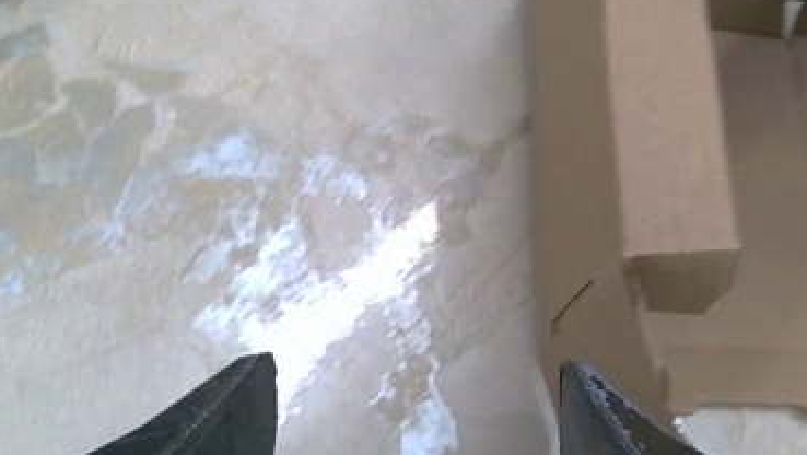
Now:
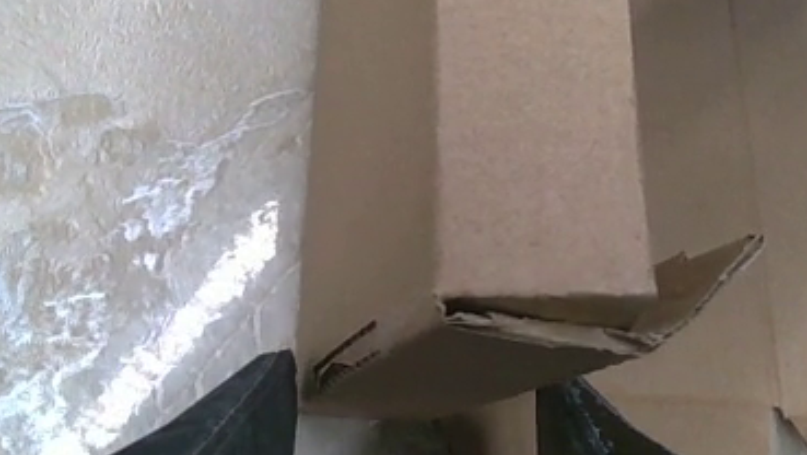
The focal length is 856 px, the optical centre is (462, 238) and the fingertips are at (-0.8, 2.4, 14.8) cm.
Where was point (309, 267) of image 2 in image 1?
[542, 229]
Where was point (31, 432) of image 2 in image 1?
[399, 307]
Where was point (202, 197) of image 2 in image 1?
[485, 179]
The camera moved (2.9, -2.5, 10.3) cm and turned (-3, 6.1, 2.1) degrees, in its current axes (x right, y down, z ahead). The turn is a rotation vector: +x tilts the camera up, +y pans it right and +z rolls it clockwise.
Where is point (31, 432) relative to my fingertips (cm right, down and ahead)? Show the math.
Same point in image 1: (399, 307)
Lens distortion: small
Corrected for the turn = (399, 307) rotated by (3, -6.1, -2.1) degrees = (308, 267)
Shift in x = 308 - 31 = 277 px
Pixels from centre = 308 - 462 = -154 px
Depth = (focal length · move right - pixels from centre · move ahead) / shift = (856 · 2.9 - (-154) · 10.3) / 277 = (2482.4 - (-1586.2)) / 277 = 4068.6 / 277 = 14.7 cm
Right of the camera = (x - centre x) · depth / focal length = (31 - 462) · 14.7 / 856 = -7.4 cm
Down from the camera = (y - centre y) · depth / focal length = (432 - 238) · 14.7 / 856 = 3.3 cm
From the fingertips = (right, down, depth) - fingertips = (-7.4, 3.3, 14.7) - (-0.8, 2.4, 14.8) = (-6.6, 0.9, -0.1) cm
Between the fingers? no
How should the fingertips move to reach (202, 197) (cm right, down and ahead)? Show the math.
Same point in image 1: (485, 179)
Lens distortion: small
Corrected for the turn = (485, 179) rotated by (3, -6.1, -2.1) degrees = (391, 134)
Shift in x = 391 - 202 = 189 px
Pixels from centre = 391 - 462 = -71 px
Depth = (focal length · move right - pixels from centre · move ahead) / shift = (856 · 2.9 - (-71) · 10.3) / 189 = (2482.4 - (-731.3)) / 189 = 3213.7 / 189 = 17.0 cm
Right of the camera = (x - centre x) · depth / focal length = (202 - 462) · 17.0 / 856 = -5.2 cm
Down from the camera = (y - centre y) · depth / focal length = (197 - 238) · 17.0 / 856 = -0.8 cm
From the fingertips = (right, down, depth) - fingertips = (-5.2, -0.8, 17.0) - (-0.8, 2.4, 14.8) = (-4.4, -3.2, 2.2) cm
Between the fingers? no
